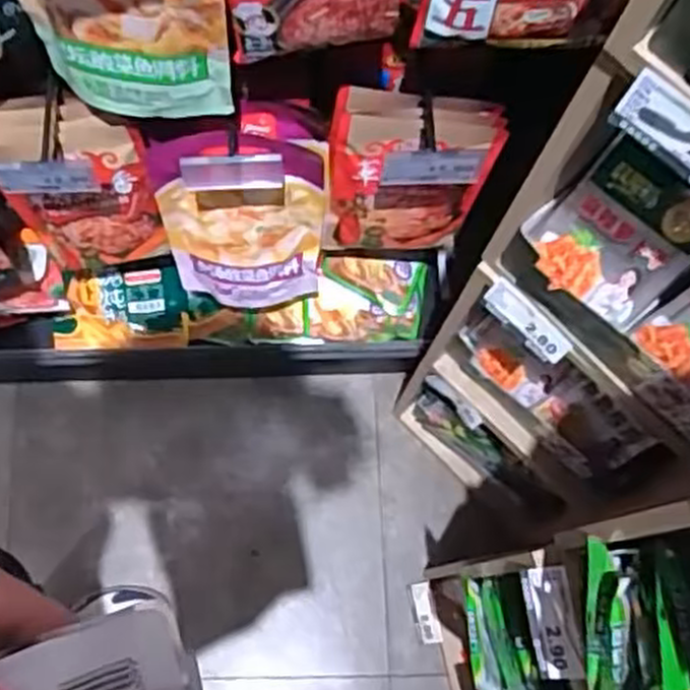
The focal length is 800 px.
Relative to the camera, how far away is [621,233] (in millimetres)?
686

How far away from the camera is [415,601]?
1225 millimetres

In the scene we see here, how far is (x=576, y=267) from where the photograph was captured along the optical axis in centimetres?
71.3

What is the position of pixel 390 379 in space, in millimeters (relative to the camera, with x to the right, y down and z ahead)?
(72, 60, 1338)

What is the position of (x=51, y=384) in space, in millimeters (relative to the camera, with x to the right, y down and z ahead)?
(-488, 67, 1288)

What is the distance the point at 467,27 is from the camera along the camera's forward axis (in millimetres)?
717

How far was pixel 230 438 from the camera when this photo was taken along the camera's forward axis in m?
1.276

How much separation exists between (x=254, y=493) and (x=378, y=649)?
0.305 metres

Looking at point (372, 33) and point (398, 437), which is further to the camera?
point (398, 437)

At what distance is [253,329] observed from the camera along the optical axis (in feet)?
3.935

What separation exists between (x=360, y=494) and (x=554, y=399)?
0.415 metres

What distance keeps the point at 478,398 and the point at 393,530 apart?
337mm

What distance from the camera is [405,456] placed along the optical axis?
130.2cm

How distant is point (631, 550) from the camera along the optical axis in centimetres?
62.0

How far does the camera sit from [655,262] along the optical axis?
0.681 metres

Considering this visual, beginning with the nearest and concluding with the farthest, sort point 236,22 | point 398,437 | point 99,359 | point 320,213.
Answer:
1. point 236,22
2. point 320,213
3. point 99,359
4. point 398,437

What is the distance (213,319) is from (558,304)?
62.6 centimetres

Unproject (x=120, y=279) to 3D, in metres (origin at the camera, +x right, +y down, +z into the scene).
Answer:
(-0.325, -0.092, 1.141)

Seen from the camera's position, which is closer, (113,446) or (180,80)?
(180,80)

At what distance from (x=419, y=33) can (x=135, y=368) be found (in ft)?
2.381

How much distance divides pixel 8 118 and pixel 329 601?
0.815m

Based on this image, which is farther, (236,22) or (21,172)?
(21,172)

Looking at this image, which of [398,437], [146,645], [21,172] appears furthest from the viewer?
[398,437]
